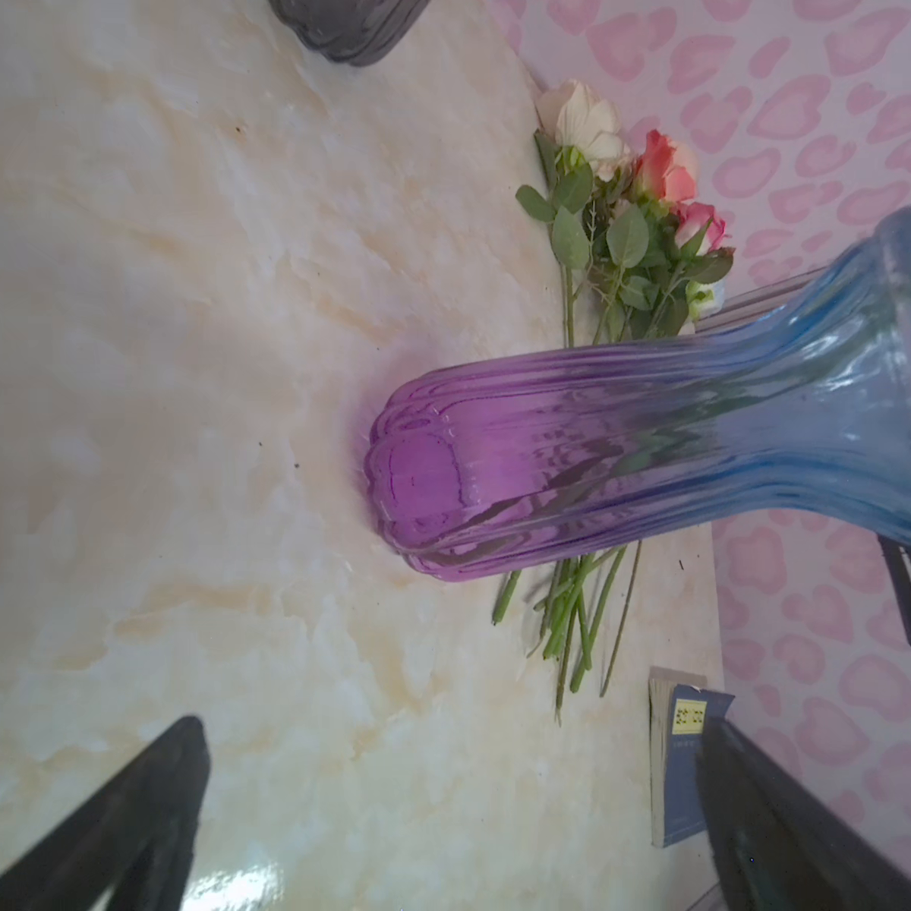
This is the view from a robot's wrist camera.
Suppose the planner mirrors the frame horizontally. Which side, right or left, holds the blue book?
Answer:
Left
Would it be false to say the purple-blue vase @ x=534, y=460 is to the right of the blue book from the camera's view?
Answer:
Yes
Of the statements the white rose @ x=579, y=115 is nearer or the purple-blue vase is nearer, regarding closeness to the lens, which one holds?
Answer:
The purple-blue vase is nearer
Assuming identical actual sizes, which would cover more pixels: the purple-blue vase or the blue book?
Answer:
The purple-blue vase
